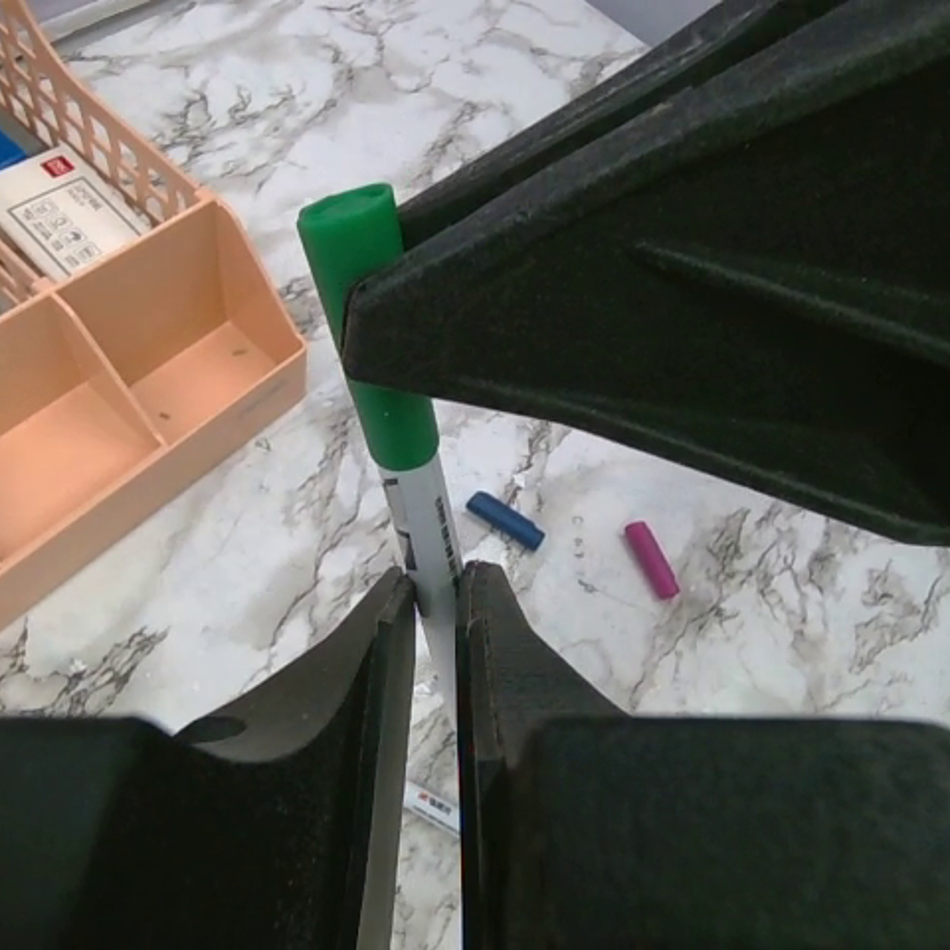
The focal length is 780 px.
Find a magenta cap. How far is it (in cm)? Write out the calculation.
Position in the image: (652, 559)
Edge pixels: (633, 523), (670, 597)
Span in the image = sqrt((670 - 633)^2 + (597 - 523)^2) = 83 px
Physical span ≈ 4.2 cm
Distance from the camera = focal length * physical span / span in the image = 780 * 4.2 / 83 = 39.5 cm
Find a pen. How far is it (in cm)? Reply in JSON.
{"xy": [347, 232], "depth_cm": 9.0}
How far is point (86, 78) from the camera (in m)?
0.474
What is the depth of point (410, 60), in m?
0.542
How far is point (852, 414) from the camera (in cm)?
9.8
